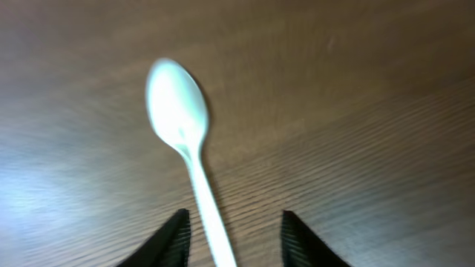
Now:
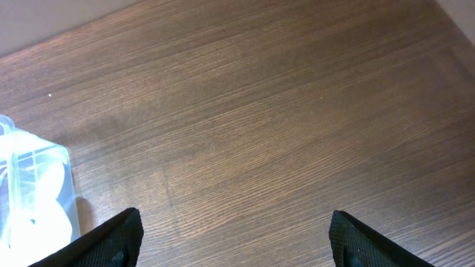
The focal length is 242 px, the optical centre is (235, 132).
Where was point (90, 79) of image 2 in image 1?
out of view
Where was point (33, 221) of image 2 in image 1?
out of view
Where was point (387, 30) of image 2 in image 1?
out of view
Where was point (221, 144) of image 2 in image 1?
[120, 131]
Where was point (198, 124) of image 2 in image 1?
[73, 86]
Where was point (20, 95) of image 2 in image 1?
out of view
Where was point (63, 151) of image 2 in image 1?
out of view
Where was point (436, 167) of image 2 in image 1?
out of view
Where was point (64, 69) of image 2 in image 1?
out of view
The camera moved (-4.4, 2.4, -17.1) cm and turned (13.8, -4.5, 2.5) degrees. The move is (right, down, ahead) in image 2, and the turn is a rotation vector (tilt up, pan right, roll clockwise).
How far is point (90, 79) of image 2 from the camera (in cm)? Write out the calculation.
Same point in image 1: out of view, so can't triangulate
Depth by eye ≈ 37.2 cm
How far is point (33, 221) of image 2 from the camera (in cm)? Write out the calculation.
Same point in image 1: out of view, so can't triangulate
Depth by eye ≈ 30.9 cm
